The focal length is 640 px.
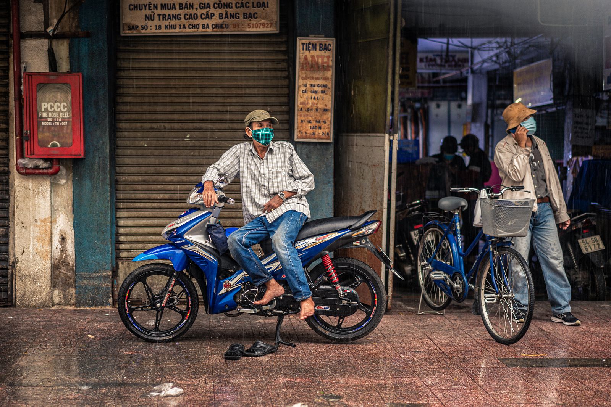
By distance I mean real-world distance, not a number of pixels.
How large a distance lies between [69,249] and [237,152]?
8.04 ft

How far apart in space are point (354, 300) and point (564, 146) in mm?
8604

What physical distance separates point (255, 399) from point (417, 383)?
1.15 m

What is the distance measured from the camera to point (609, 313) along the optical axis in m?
6.57

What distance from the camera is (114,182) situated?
6.72 metres

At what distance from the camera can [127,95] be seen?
671 centimetres

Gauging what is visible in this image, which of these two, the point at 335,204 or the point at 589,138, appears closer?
the point at 335,204

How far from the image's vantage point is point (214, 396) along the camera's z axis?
4117 mm

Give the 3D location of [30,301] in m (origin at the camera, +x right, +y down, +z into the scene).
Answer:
(-2.84, 1.01, 6.58)

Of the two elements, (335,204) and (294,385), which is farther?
(335,204)

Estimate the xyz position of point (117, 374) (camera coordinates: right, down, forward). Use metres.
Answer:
(-1.33, 1.21, 4.49)

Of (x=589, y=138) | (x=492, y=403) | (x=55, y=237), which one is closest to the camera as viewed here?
(x=492, y=403)

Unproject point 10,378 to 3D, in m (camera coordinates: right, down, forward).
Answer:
(-2.02, 1.20, 4.37)

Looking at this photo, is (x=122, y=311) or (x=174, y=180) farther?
(x=174, y=180)

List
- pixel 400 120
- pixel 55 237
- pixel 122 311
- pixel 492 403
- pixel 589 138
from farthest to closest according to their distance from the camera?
pixel 400 120
pixel 589 138
pixel 55 237
pixel 122 311
pixel 492 403

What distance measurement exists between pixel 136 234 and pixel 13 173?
1.38 meters

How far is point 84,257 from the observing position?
6602mm

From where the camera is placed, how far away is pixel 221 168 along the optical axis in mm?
5227

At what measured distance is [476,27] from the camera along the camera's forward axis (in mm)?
10234

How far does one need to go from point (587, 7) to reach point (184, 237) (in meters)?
7.11

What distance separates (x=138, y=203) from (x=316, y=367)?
3009 millimetres

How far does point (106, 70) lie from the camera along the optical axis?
6.49 m

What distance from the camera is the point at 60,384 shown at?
14.0 ft
